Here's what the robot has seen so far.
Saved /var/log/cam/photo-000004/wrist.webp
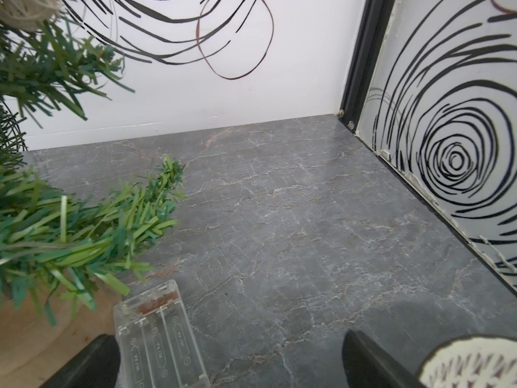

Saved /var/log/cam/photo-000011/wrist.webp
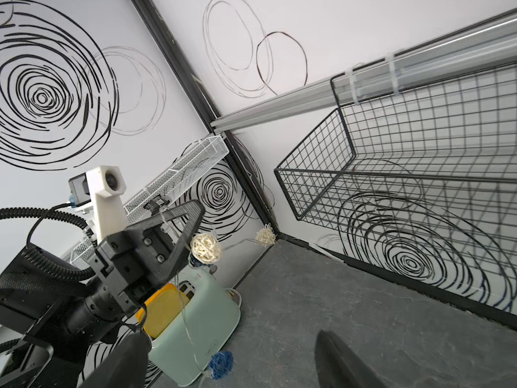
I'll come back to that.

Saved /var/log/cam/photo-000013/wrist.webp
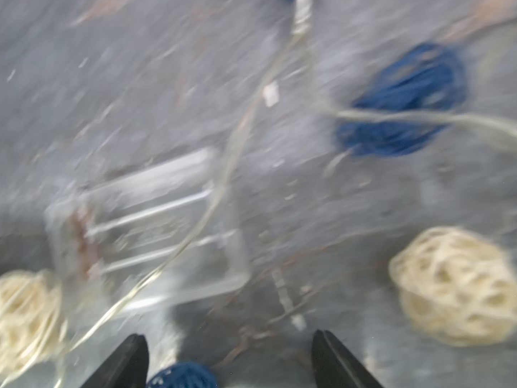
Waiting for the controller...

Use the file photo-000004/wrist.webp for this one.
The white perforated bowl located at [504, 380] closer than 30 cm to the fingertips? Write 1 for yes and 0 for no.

1

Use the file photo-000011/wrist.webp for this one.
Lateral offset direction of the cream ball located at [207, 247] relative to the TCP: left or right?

left

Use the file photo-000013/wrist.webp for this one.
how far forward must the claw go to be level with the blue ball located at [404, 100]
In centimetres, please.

3

